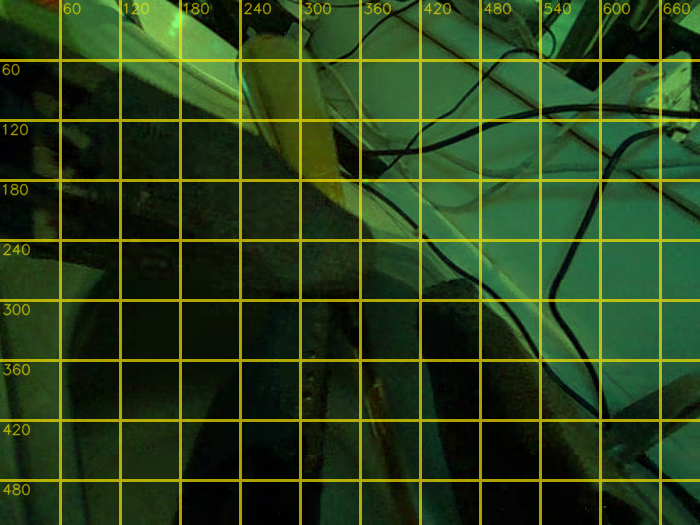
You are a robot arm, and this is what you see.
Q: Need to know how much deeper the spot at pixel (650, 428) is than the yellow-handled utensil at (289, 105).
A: About 24.4 cm.
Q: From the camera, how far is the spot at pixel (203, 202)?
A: About 6.9 cm.
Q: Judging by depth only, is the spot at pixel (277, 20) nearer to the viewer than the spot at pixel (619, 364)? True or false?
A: False.
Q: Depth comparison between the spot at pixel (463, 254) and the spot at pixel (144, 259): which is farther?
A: The spot at pixel (463, 254).
